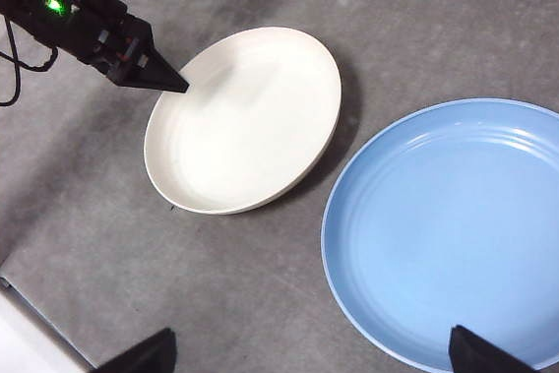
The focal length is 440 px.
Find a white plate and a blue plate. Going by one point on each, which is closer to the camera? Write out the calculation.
White plate: pixel (229, 143), depth ≈ 42.8 cm
Blue plate: pixel (472, 217), depth ≈ 32.0 cm
Comparison: 32.0 < 42.8
Answer: blue plate
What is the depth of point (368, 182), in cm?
35.2
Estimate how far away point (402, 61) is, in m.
0.400
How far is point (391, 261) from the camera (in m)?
0.328
